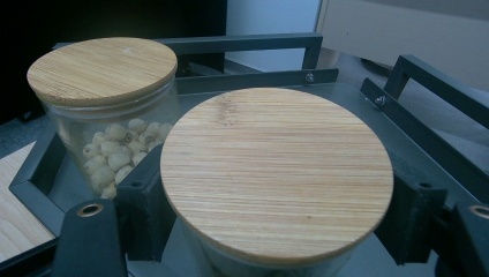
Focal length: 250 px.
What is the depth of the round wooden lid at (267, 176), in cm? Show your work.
Real span ≈ 5.2 cm
Edges: (162, 176), (392, 176)
Apparent span = 392 - 162 = 230 px
Depth = focal length · real span / apparent span = 250 · 5.2 / 230 = 5.7 cm
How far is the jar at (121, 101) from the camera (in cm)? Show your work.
Real span ≈ 6.1 cm
Edges: (60, 136), (174, 71)
Apparent span = √((174 - 60)² + (136 - 71)²) = 131 px
Depth = focal length · real span / apparent span = 250 · 6.1 / 131 = 11.6 cm
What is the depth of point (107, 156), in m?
0.120
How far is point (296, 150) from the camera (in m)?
0.062
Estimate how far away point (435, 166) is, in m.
0.191
